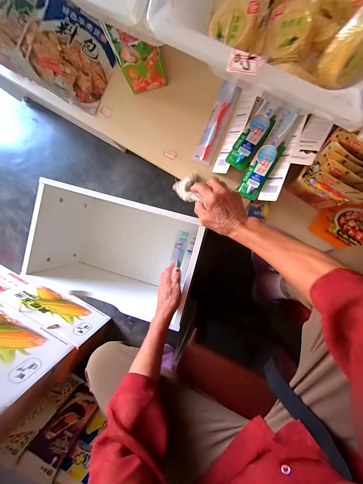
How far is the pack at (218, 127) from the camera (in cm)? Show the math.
Edge pixels: (232, 83), (200, 163)
Actual size ≈ 18.2 cm
Apparent size = √((232 − 200)² + (163 − 83)²) = 86 px
Focal length ≈ 200 px
Distance = focal length × actual size ÷ apparent size = 200 × 18.2 ÷ 86 = 42.3 cm
